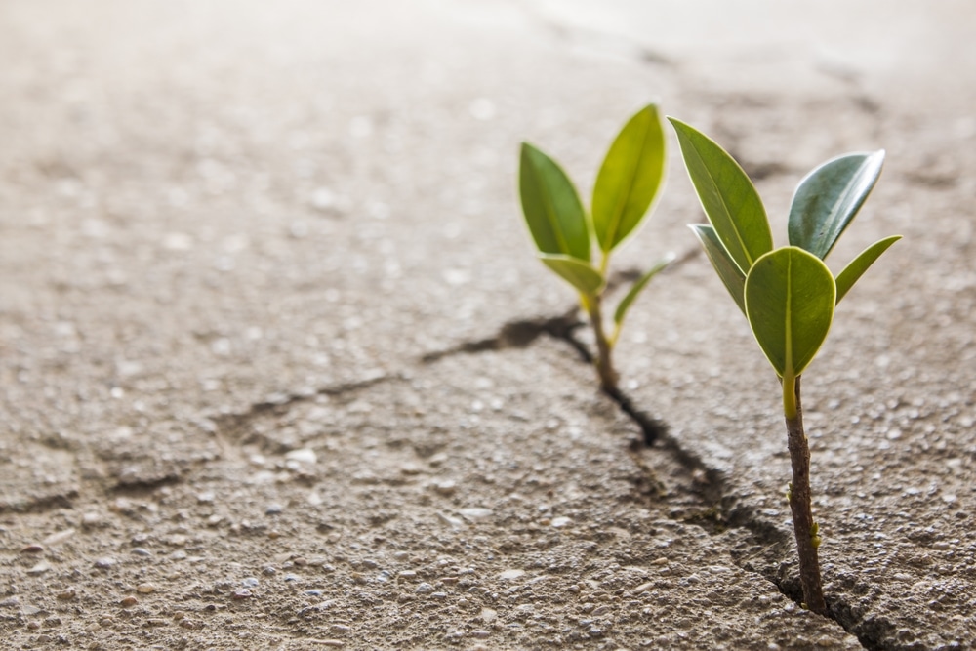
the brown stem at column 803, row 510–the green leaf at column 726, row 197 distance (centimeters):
7.3
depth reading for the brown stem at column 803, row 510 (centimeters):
32.5
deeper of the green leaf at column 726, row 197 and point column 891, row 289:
point column 891, row 289
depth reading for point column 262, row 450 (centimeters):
40.9
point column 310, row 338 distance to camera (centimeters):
46.3
